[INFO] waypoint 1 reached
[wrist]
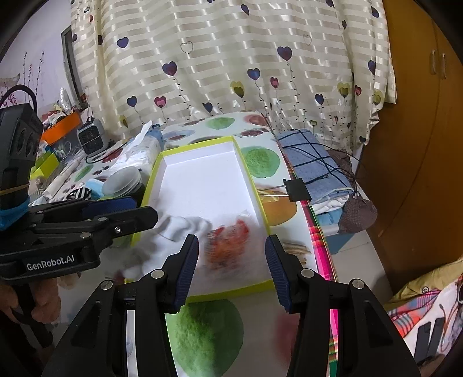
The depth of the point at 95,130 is 0.48 m.
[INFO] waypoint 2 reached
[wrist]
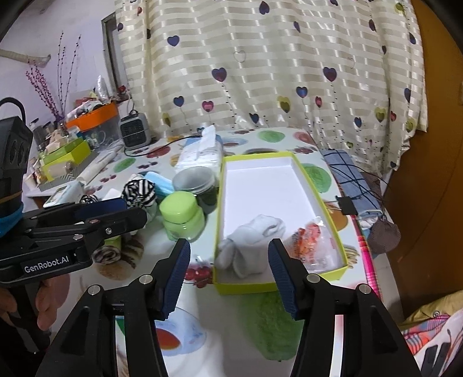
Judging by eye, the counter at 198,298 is 0.19 m from the camera.
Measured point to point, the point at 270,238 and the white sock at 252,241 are 0.02 m apart.
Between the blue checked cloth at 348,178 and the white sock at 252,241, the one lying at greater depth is the blue checked cloth.
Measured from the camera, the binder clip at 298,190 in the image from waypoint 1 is 0.25 m away.
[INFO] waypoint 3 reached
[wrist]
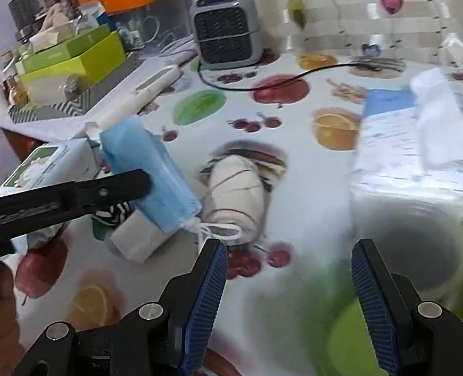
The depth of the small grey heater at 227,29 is 0.50 m.
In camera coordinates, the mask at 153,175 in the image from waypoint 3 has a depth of 0.22 m.
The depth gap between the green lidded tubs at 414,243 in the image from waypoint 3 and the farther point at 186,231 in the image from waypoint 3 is 0.13 m.
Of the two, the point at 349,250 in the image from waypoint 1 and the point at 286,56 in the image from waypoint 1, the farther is the point at 349,250 in the image from waypoint 1.
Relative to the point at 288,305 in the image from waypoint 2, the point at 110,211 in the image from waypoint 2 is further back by 0.09 m.
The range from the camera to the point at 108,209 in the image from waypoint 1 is 0.15 m.
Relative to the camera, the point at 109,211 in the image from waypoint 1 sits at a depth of 0.15 m.
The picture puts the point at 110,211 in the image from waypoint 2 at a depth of 0.16 m.
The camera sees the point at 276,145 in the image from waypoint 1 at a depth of 0.36 m.
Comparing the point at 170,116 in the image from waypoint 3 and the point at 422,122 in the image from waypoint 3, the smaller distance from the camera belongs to the point at 422,122 in the image from waypoint 3.
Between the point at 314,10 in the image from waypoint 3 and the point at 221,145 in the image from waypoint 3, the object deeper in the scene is the point at 314,10 in the image from waypoint 3.
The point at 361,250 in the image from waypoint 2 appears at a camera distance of 0.20 m.
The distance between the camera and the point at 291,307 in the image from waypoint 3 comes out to 0.22 m.
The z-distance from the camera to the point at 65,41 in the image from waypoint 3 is 0.63 m.
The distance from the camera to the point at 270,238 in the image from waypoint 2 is 0.20 m.
